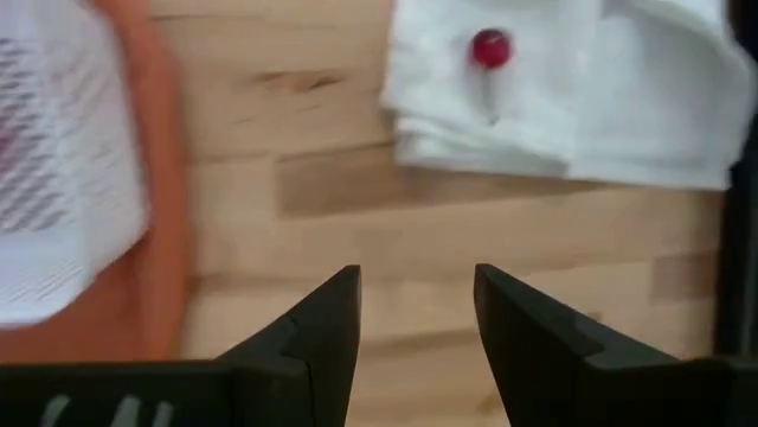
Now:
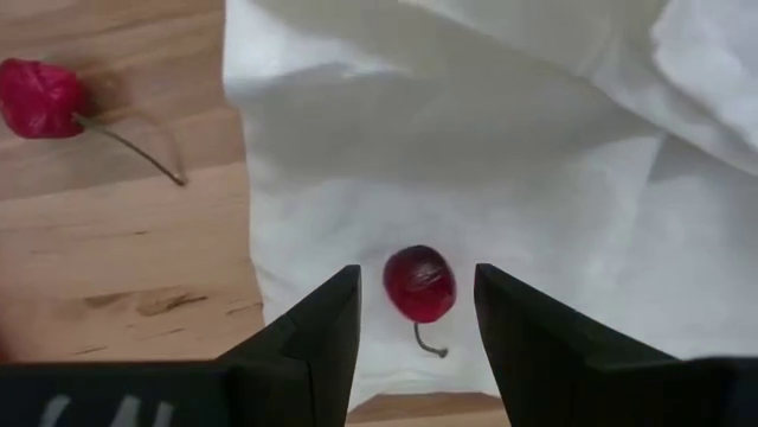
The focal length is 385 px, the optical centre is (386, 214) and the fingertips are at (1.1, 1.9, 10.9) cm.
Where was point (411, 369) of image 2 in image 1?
[473, 133]
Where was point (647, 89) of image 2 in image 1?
out of view
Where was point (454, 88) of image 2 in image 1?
out of view
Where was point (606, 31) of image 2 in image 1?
out of view
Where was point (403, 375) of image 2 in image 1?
[467, 138]
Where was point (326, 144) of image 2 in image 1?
out of view
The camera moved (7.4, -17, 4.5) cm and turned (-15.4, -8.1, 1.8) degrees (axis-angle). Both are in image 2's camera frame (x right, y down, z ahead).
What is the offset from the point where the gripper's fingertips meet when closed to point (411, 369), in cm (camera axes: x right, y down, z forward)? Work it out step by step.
Match in image 1: (473, 133)
Lens distortion: small
Corrected for the turn = (473, 133) rotated by (15.4, 8.1, -1.8) degrees = (541, 4)
Shift in y = 4 − 369 = -365 px
Pixels from centre = 4 − 214 = -210 px
Depth = (focal length × move down − pixels from centre × move ahead) ÷ shift = (385 × (-17) − (-210) × 4.5) ÷ (-365) = (-6545 − (-945)) ÷ (-365) = -5600 ÷ (-365) = 15.3 cm
Right of the camera = (x − centre x) × depth ÷ focal length = (411 − 386) × 15.3 ÷ 385 = 1.0 cm
Down from the camera = (y − centre y) × depth ÷ focal length = (369 − 214) × 15.3 ÷ 385 = 6.2 cm
Offset = (right, down, depth) − fingertips = (1.0, 6.2, 15.3) − (1.1, 1.9, 10.9) = (-0.1, 4.3, 4.4) cm
Would the fingertips close on that exact spot? no
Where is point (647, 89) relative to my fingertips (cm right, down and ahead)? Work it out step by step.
Match in image 1: out of view, so can't triangulate
Depth by eye ≈ 10.6 cm
Right of the camera = (x − centre x) × depth ÷ focal length = (647 − 386) × 10.6 ÷ 385 = 7.2 cm
Down from the camera = (y − centre y) × depth ÷ focal length = (89 − 214) × 10.6 ÷ 385 = -3.4 cm
Offset = (right, down, depth) − fingertips = (7.2, -3.4, 10.6) − (1.1, 1.9, 10.9) = (6.1, -5.3, -0.3) cm
Would the fingertips close on that exact spot? no
